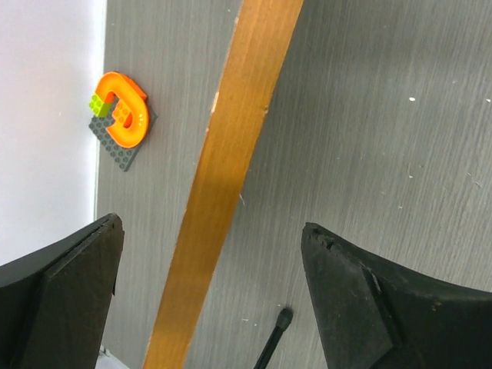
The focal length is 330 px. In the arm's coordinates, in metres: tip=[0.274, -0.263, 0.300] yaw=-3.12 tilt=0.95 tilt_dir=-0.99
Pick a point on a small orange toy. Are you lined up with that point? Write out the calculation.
Small orange toy: pixel (128, 130)
Spot straight below the gripper: (362, 178)
Offset right in the image ≈ -0.364 m
Offset up in the image ≈ 0.063 m
Image right, in the arm's axes = (cos(yaw), sin(yaw)) = (cos(-3.12), sin(-3.12)) = (-1.000, -0.022)
Image up, in the arm's axes = (-sin(yaw), cos(yaw)) = (0.022, -1.000)
Move = offset right × image right + offset up × image up = -0.364 × (-1.000, -0.022) + 0.063 × (0.022, -1.000) = (0.365, -0.055) m
New position = tip + move = (0.274, -0.263) + (0.365, -0.055) = (0.639, -0.318) m
Distance to move = √(0.365² + (-0.055)²) = 0.369 m
Lined up (within 0.02 m)? 0.369 ≥ 0.02, so no
